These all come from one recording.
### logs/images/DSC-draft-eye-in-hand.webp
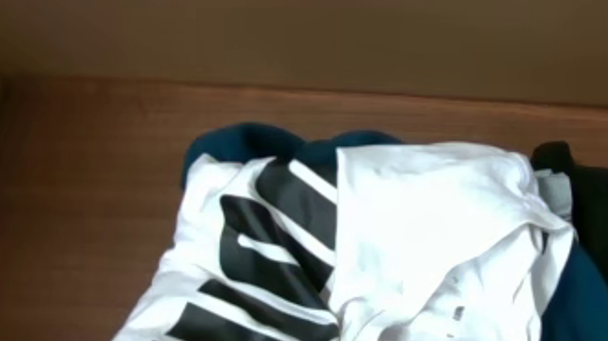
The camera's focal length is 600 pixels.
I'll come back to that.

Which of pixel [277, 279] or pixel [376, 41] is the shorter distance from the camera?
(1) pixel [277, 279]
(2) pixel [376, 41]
1

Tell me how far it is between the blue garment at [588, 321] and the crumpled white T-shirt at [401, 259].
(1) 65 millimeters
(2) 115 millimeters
2

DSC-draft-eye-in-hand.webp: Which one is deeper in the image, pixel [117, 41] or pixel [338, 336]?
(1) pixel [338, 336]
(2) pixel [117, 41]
2

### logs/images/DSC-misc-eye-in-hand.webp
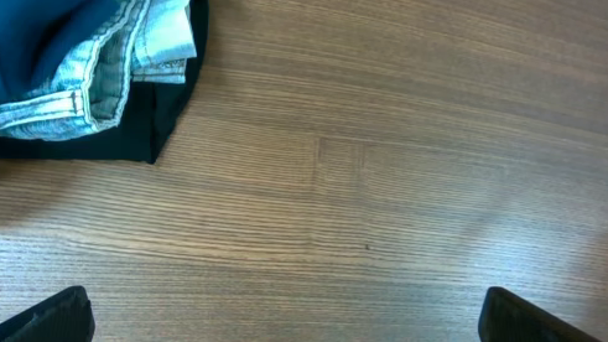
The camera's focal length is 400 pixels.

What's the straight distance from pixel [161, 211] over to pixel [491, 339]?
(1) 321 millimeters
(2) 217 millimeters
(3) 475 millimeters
2

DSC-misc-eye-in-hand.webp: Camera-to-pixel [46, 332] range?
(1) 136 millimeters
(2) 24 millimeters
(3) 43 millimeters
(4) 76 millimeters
4

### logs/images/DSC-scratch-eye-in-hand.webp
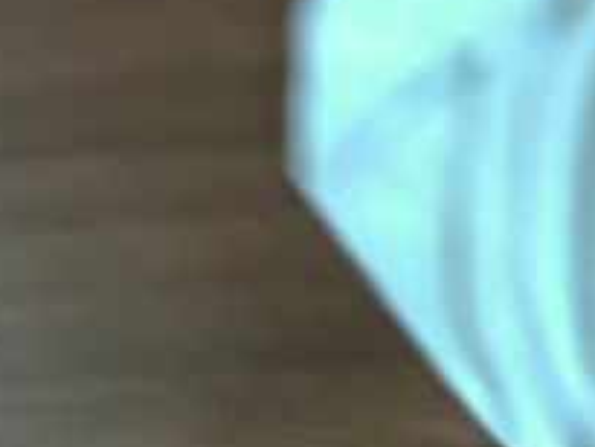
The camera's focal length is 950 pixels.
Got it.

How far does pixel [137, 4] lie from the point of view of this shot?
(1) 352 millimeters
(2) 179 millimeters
2

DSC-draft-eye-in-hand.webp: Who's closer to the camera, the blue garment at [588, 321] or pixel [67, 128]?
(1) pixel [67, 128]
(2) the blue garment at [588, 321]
2

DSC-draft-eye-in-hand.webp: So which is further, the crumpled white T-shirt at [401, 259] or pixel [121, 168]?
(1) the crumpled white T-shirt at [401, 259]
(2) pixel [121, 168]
2

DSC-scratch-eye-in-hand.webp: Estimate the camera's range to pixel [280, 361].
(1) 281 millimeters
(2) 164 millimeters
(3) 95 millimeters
2

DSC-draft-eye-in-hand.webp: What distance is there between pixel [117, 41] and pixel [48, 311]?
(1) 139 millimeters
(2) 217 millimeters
2

